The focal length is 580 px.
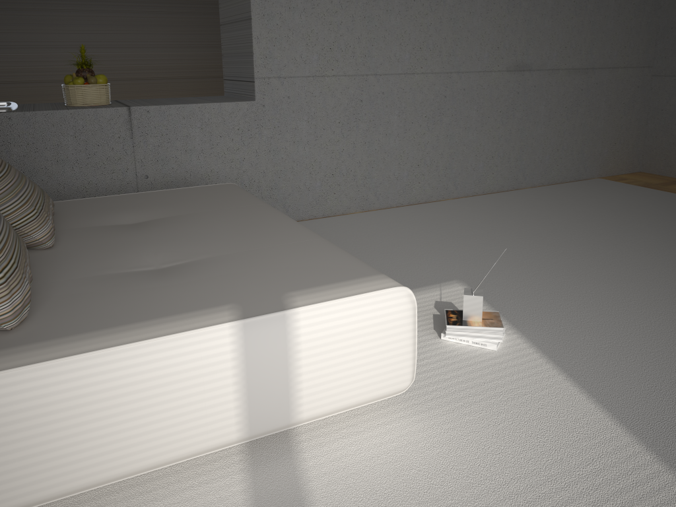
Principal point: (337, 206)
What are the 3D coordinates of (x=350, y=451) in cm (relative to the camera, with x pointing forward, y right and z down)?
(202, 4, 85)

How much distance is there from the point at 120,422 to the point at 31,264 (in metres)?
1.01

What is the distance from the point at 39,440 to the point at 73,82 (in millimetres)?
3207

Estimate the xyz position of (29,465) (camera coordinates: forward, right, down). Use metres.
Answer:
(1.61, -0.85, 0.71)

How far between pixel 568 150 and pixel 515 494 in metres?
5.00

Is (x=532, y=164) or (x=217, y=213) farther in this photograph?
(x=532, y=164)

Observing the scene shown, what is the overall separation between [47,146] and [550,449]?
3554 mm

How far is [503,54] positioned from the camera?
217 inches

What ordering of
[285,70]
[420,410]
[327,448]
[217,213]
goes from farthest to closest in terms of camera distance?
[285,70] → [217,213] → [420,410] → [327,448]

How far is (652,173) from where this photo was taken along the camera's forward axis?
6652mm

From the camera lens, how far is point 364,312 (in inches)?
79.8

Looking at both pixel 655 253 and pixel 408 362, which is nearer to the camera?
pixel 408 362

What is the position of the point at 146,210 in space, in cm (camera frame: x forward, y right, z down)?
(323, -106, 2)

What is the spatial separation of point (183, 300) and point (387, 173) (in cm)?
342

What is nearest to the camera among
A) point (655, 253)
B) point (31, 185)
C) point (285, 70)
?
point (31, 185)

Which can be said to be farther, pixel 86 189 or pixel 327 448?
pixel 86 189

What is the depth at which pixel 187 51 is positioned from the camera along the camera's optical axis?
321 inches

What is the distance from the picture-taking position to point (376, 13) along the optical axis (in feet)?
15.9

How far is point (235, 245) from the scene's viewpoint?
260 cm

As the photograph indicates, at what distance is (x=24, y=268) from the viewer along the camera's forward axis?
1981 mm

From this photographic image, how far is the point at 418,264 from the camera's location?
151 inches

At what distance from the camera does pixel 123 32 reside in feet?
25.4

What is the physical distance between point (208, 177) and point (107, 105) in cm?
89
